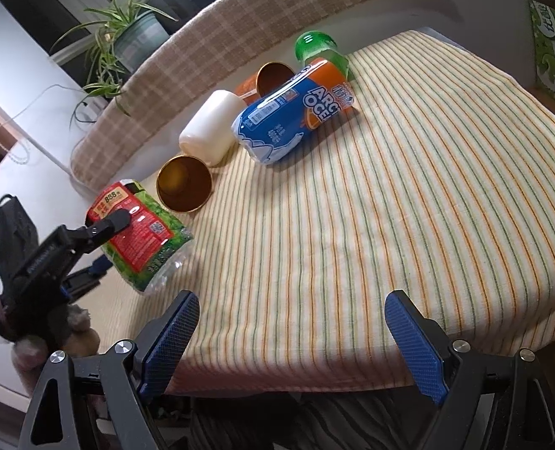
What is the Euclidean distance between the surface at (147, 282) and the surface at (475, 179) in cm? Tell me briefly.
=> Looks like 27.3cm.
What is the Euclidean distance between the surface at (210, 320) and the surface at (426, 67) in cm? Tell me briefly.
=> Looks like 35.5cm.
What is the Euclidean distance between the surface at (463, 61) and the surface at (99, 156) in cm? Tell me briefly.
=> Looks like 76.1cm.
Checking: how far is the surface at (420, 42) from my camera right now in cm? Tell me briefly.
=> I'd say 25.6cm.
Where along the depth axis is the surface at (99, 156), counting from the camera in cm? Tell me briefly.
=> 54.4cm or so.
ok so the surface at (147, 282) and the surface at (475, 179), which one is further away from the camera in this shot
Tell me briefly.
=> I'd go with the surface at (147, 282).
